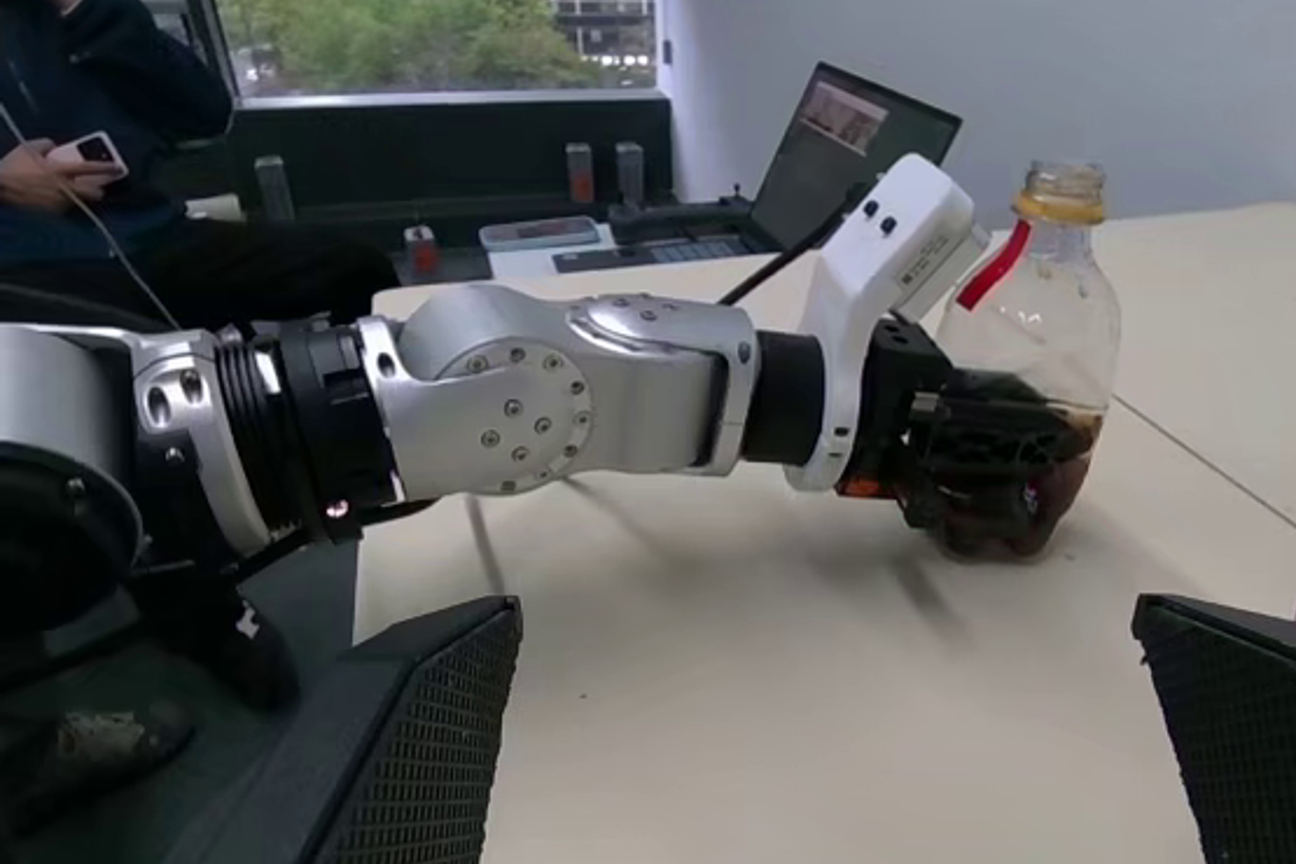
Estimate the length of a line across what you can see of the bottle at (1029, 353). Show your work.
True size ≈ 15.3 cm
Edge pixels: (1027, 557), (1031, 170)
Size in the image = √((1031 − 1027)² + (557 − 170)²) = 387 px
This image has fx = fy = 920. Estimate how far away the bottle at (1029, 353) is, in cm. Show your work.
Depth = focal length × true size / size in the image = 920 × 15.3 / 387 = 36.4 cm
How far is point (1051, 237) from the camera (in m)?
0.328
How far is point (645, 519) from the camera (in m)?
0.405
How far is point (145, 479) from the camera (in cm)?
25.1
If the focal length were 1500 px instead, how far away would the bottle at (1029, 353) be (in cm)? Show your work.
Depth = focal length × true size / size in the image = 1500 × 15.3 / 387 = 59.3 cm
